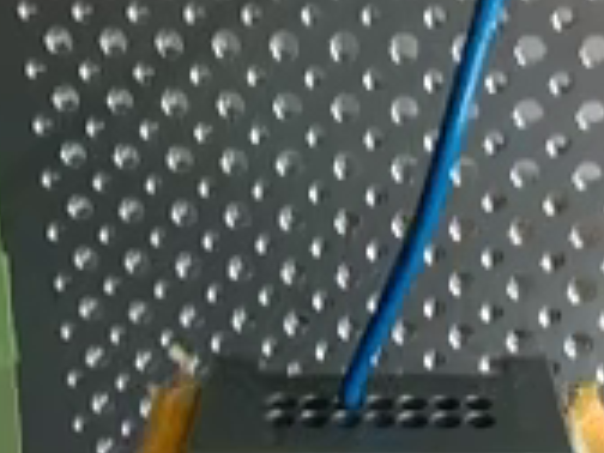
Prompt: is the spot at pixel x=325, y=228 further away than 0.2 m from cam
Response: Yes.

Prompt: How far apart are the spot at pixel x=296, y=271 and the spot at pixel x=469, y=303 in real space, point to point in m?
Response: 0.063 m.

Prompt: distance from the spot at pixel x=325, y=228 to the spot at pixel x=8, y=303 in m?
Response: 0.132 m.

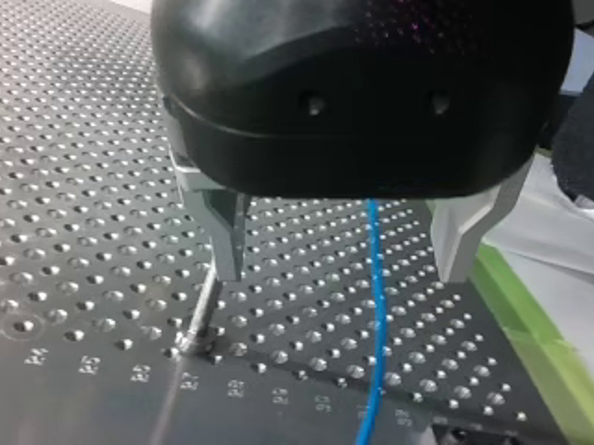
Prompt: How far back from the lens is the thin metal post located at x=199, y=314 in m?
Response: 0.244 m.

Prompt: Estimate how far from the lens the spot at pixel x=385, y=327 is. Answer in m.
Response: 0.314 m.

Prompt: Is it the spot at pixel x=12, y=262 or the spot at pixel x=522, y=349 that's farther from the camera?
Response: The spot at pixel x=522, y=349.

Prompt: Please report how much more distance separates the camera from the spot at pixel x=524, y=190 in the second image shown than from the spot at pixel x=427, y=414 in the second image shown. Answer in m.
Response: 0.473 m.

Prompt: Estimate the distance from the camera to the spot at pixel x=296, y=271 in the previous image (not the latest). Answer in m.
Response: 0.387 m.

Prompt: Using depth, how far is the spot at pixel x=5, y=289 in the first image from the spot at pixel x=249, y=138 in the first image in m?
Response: 0.119 m.

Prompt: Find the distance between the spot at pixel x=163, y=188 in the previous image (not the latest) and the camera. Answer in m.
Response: 0.388 m.

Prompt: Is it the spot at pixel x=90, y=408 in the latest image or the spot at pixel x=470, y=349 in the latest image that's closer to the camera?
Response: The spot at pixel x=90, y=408 in the latest image.

